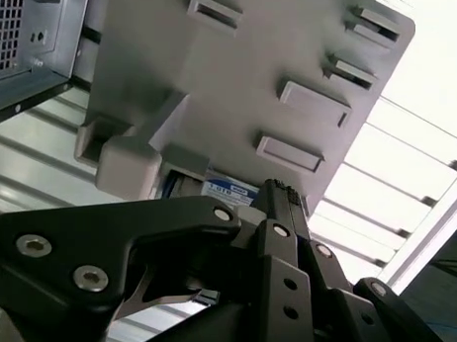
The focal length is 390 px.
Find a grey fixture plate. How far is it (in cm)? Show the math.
Location: (160, 48)
Edges: (108, 10), (368, 114)
Apparent span = sqrt((368 - 108)^2 + (114 - 10)^2) = 280 px
Physical span ≈ 21.5 cm
Distance from the camera = focal length * physical span / apparent span = 390 * 21.5 / 280 = 29.9 cm
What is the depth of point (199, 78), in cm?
30.8
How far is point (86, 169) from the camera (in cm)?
35.9
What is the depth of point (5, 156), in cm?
35.5
